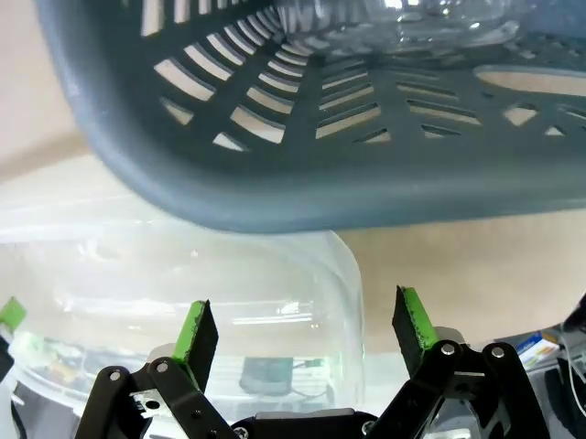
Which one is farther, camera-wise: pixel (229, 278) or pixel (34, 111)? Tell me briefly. pixel (229, 278)
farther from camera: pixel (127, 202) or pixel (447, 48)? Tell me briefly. Pixel (127, 202).
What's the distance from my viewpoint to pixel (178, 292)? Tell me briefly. Roughly 24.7 cm from the viewpoint.
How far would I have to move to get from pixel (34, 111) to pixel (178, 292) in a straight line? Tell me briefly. About 17.1 cm, straight-line.
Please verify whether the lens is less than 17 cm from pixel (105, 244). no
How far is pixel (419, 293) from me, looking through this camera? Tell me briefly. 22.8 cm or so.
